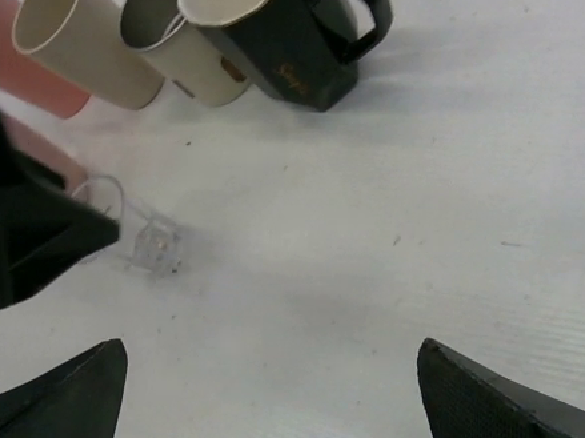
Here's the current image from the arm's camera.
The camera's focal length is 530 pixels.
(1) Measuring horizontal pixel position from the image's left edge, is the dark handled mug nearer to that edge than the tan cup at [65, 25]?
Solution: no
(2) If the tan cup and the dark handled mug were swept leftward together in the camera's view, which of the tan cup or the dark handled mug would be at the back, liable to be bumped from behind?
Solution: the dark handled mug
